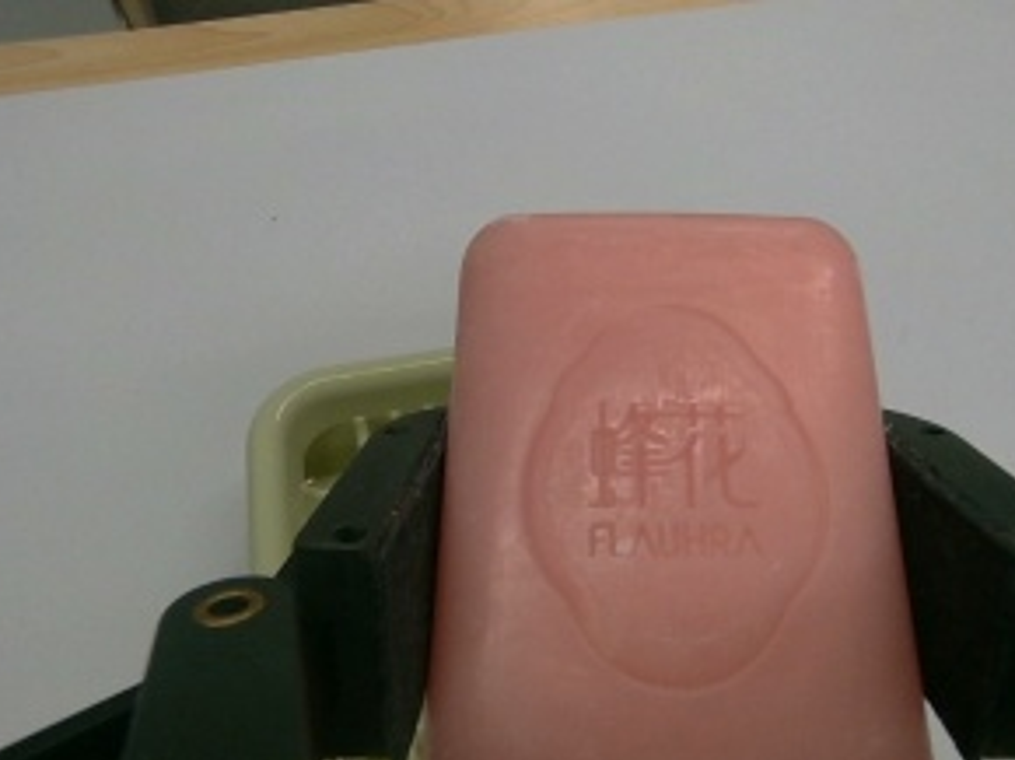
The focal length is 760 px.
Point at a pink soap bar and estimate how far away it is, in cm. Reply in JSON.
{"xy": [673, 674], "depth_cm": 7.4}
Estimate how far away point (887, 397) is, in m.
0.234
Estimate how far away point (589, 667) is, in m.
0.074
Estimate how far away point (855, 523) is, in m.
0.081
